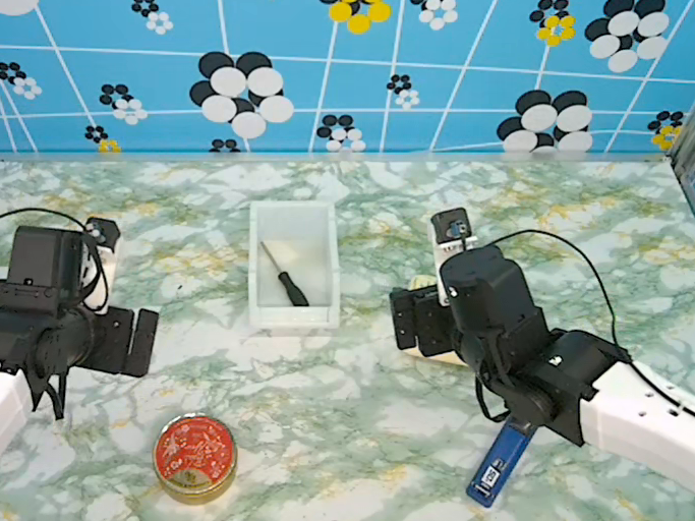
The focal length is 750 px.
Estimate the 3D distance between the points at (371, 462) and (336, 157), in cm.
52.6
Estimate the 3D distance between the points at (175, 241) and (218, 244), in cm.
6.4
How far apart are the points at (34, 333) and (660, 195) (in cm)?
99.6
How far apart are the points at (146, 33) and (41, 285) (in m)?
0.577
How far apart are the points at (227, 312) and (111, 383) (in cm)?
18.0
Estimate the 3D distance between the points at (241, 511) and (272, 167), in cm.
55.0
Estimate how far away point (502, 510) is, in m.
0.870
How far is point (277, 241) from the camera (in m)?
1.111
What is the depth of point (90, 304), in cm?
71.7
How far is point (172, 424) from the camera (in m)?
0.895
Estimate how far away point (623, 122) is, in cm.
121.4
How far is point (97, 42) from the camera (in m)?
1.106
